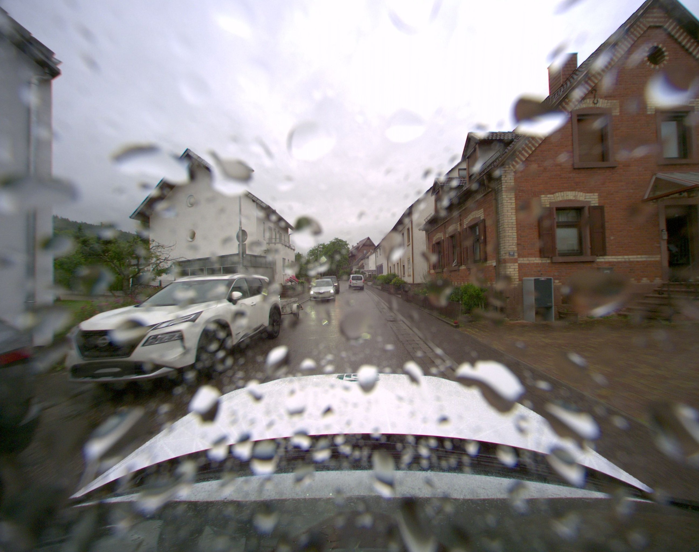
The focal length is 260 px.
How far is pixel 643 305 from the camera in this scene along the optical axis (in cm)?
784

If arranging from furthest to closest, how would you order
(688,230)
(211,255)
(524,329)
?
(211,255) → (688,230) → (524,329)

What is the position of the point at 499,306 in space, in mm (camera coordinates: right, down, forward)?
(4590, 1003, 8303)

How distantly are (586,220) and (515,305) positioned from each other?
3.46m

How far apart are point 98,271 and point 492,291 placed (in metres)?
13.9

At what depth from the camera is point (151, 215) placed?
23.6 meters

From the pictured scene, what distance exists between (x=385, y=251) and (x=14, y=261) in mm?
41359

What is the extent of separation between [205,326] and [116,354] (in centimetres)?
99

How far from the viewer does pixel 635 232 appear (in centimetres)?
817

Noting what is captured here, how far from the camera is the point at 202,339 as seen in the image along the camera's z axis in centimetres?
374

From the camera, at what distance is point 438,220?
14.4 m

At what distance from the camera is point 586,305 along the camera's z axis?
8043mm

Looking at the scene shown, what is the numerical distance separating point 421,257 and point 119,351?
1956 centimetres

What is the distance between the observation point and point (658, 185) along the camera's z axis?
8129mm

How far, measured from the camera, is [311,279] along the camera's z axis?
3561cm

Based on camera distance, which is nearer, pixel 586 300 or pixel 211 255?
pixel 586 300

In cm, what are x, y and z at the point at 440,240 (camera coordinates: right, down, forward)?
(473, -183, 1443)

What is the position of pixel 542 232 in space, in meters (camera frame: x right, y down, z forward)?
(5.82, -1.29, 8.09)

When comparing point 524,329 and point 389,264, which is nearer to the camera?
point 524,329

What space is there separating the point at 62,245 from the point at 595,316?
529 inches

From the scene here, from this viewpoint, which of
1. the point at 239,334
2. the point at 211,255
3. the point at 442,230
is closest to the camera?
the point at 239,334

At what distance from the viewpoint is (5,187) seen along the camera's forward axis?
4.47 meters

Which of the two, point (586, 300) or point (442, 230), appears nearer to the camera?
point (586, 300)
